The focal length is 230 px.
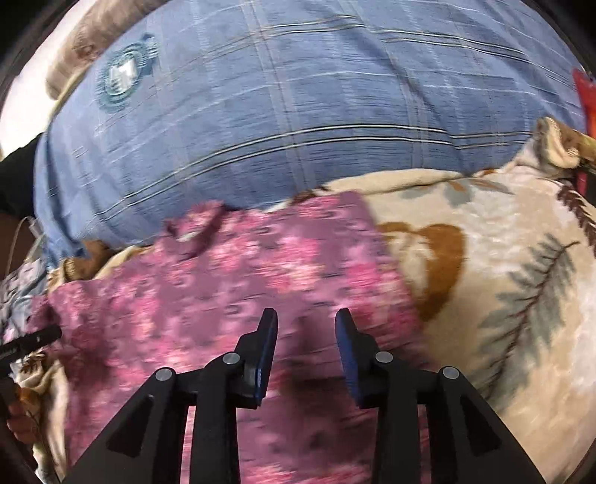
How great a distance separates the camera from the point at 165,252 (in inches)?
10.31

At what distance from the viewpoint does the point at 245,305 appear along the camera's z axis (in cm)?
17.9

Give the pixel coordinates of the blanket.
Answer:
(503, 261)

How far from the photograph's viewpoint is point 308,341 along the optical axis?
13.8 cm

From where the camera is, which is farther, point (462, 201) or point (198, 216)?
point (198, 216)

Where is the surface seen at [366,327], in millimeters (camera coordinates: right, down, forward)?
(39, 45, 131)

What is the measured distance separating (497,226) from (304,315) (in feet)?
0.635

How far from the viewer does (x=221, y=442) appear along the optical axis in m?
0.041

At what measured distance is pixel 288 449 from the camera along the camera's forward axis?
91mm

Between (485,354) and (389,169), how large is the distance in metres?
0.238

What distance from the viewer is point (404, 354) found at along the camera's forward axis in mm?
111

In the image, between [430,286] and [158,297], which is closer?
[430,286]

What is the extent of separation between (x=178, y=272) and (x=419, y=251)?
9.81 inches

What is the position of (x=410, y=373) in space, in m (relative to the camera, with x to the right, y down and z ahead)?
(0.038, 0.042, 0.067)

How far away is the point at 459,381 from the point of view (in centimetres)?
5.7

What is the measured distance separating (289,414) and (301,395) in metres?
0.014

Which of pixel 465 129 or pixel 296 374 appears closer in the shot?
pixel 296 374

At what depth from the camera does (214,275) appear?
21.9 centimetres
